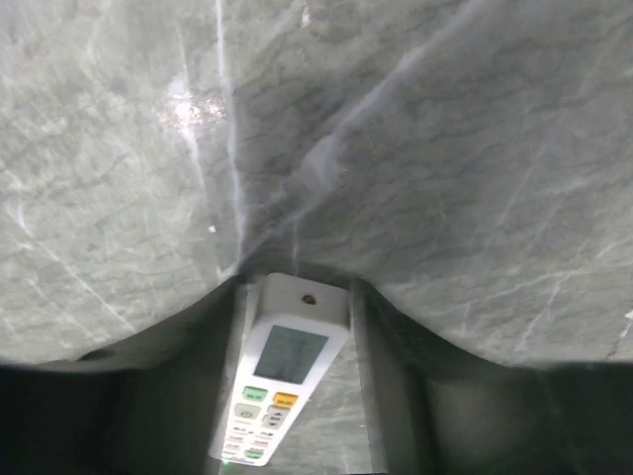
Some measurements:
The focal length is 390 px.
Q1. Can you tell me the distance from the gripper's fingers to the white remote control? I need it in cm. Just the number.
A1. 1.9

